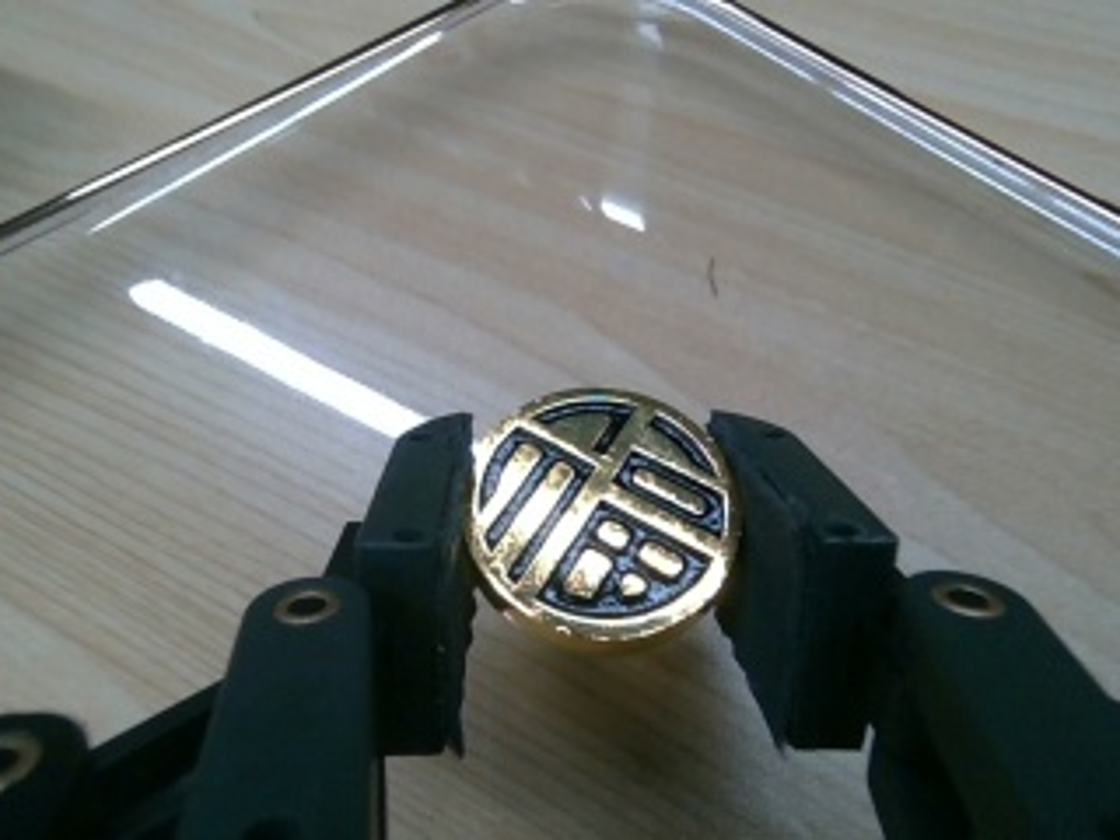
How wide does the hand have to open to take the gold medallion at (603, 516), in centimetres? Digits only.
2.9

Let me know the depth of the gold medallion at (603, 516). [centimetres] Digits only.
8.5

